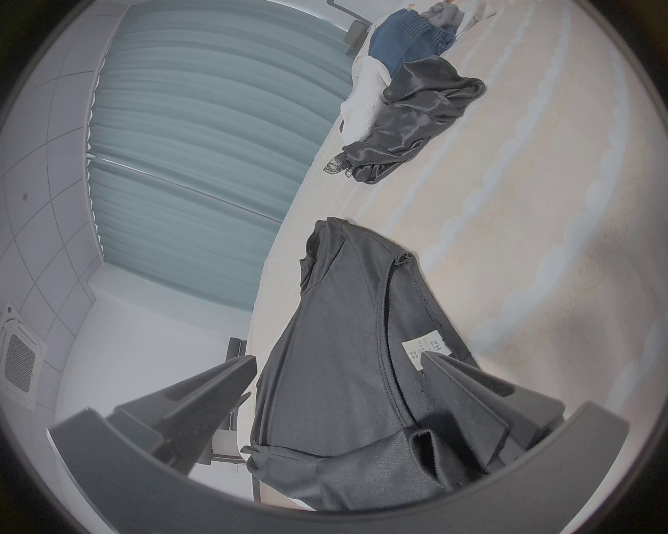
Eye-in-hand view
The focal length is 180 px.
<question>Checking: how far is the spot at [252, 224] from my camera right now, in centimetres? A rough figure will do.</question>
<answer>~167 cm</answer>
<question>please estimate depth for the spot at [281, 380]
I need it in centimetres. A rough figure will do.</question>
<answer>~34 cm</answer>
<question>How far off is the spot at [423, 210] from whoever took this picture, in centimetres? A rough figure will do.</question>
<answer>~17 cm</answer>
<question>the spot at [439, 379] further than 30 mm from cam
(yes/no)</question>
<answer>Yes</answer>
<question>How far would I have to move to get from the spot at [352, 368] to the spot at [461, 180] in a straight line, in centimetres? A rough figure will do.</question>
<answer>~21 cm</answer>
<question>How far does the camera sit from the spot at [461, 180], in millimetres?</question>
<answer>~131 mm</answer>
